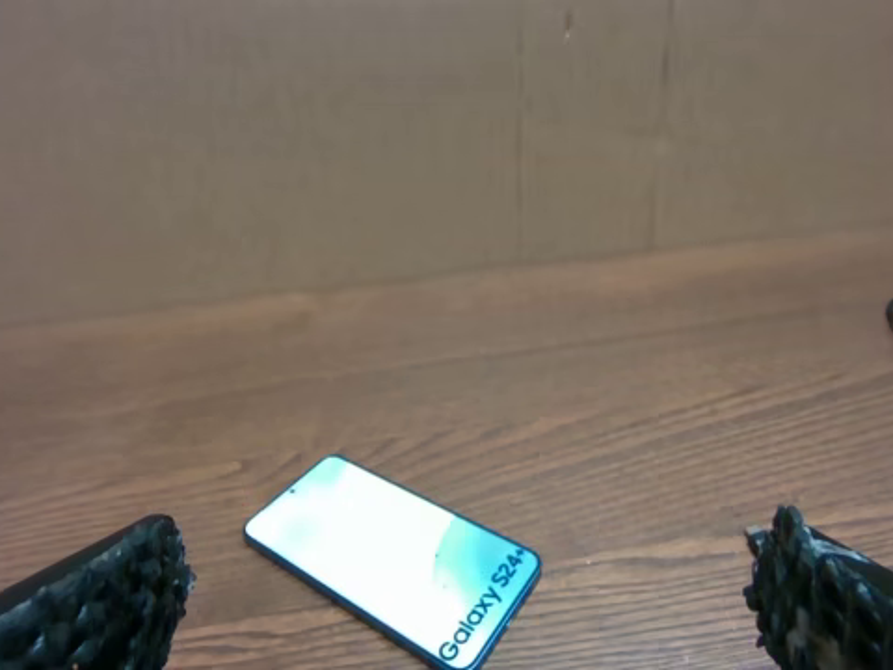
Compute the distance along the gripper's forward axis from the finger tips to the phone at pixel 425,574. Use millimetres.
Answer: 152
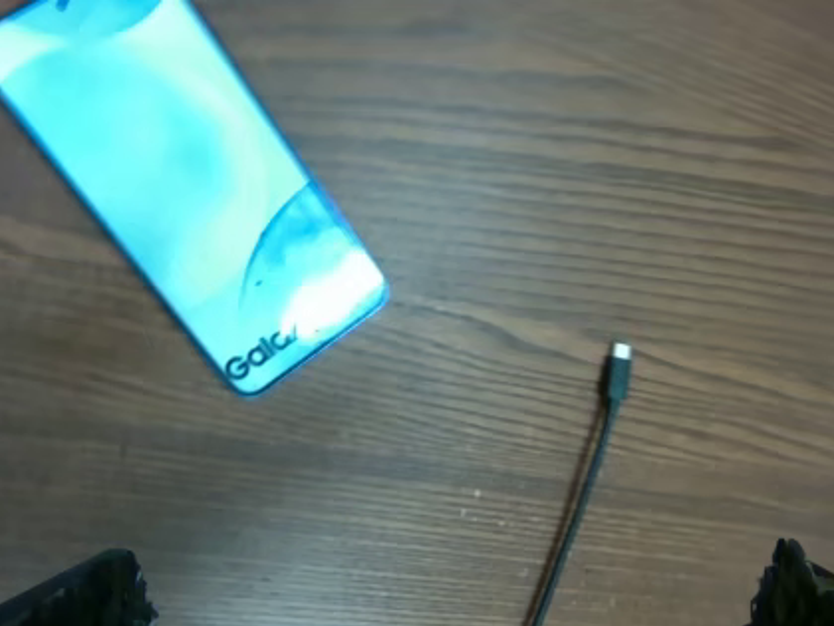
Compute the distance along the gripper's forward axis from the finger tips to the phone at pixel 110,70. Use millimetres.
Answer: 180
